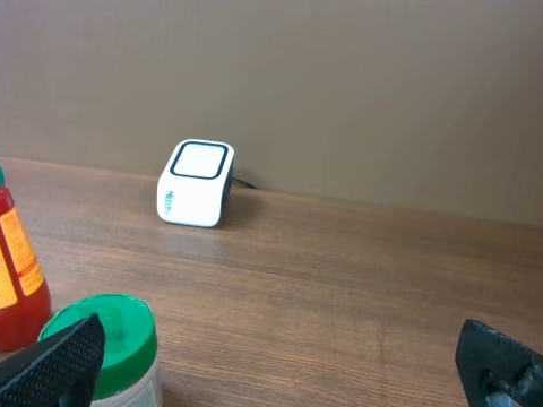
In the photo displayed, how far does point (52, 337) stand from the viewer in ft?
0.263

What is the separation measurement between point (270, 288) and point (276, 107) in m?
0.305

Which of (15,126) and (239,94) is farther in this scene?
(15,126)

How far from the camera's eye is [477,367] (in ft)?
0.275

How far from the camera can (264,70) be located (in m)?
0.561

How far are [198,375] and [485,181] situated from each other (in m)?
0.526

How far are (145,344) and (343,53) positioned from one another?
475mm

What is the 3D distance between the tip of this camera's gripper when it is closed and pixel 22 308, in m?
0.281

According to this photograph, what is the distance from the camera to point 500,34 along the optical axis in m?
0.494

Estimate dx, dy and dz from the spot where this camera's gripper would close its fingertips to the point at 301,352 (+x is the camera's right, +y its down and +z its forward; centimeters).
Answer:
(2.5, 9.8, 23.1)

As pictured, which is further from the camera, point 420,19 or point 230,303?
point 420,19

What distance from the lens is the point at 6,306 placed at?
0.925ft

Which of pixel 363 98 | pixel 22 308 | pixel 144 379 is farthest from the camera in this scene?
pixel 363 98

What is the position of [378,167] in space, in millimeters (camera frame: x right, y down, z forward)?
(176, -59, 598)

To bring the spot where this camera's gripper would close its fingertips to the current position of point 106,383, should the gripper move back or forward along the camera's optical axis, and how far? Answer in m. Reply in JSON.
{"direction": "forward", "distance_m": 0.103}

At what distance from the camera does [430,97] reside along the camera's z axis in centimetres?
54.2

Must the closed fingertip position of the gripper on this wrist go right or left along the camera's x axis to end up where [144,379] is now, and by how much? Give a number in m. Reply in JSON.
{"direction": "left", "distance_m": 0.076}

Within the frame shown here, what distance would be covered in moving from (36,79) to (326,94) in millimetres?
484

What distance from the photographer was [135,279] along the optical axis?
399mm

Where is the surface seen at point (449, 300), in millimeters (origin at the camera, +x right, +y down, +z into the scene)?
(201, 109, 407)

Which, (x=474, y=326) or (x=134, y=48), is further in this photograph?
(x=134, y=48)

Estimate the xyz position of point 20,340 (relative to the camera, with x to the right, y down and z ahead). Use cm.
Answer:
(-20.2, 11.1, 30.0)

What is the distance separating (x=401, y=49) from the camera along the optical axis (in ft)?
1.706

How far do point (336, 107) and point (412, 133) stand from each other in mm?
126

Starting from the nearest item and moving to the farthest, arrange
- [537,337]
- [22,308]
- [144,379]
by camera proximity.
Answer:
[144,379] → [22,308] → [537,337]

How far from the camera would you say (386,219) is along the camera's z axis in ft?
1.897

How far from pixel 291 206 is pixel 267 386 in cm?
33.5
